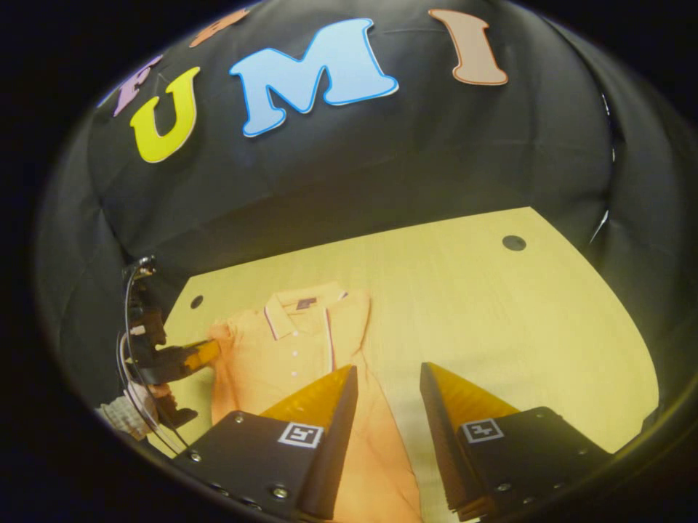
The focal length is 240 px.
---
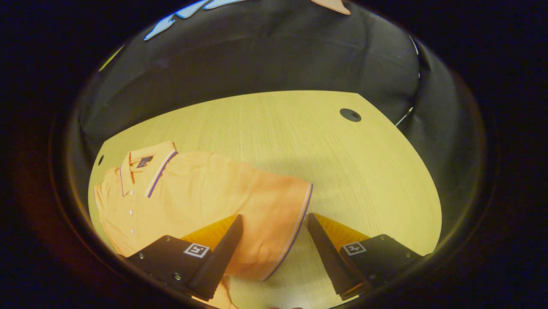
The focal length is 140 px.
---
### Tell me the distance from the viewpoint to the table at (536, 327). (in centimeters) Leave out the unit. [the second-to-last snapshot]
26.1

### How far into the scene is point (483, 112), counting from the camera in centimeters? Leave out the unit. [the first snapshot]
36.9

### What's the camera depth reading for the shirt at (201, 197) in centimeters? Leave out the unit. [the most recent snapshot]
15.8

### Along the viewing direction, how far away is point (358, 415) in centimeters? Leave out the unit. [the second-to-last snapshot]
25.6

